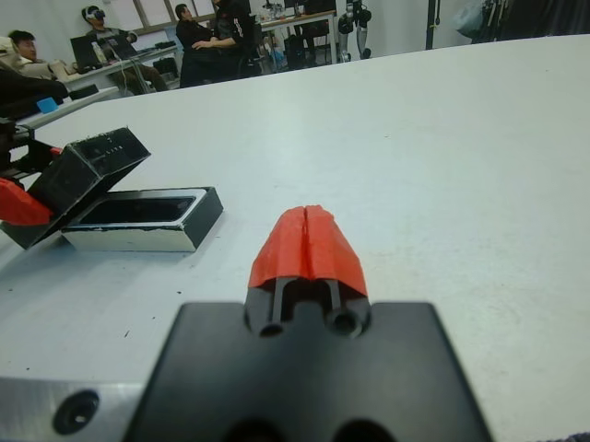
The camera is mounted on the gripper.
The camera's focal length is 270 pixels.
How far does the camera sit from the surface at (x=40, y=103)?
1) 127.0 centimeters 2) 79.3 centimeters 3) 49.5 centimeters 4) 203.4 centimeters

2)

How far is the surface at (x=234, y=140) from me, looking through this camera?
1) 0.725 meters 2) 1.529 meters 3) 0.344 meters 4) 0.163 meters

3)

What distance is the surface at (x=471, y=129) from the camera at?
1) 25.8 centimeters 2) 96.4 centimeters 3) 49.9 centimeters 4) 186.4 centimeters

1)

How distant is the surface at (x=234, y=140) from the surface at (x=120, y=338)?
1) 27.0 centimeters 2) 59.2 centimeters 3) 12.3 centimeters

1)

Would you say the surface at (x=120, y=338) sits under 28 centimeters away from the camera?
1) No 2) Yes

2)

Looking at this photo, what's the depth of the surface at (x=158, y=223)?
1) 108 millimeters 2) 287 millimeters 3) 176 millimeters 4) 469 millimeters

3)

